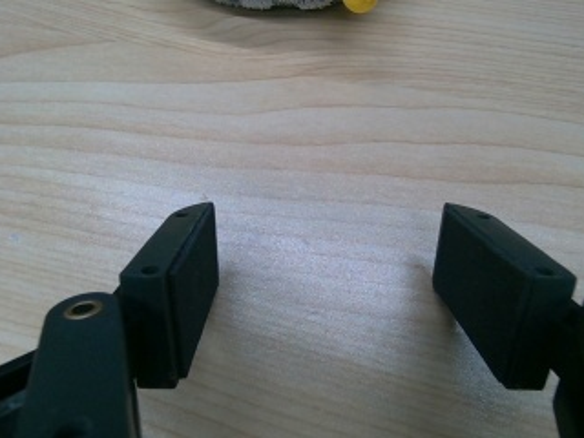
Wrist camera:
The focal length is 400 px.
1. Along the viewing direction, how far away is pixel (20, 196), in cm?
12.3 centimetres
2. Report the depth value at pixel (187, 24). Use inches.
6.3 inches
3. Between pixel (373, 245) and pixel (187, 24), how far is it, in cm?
11.8 centimetres
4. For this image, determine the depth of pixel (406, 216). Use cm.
12.1 centimetres
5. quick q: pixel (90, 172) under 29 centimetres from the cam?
yes
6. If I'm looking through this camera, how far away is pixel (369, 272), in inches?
4.4 inches
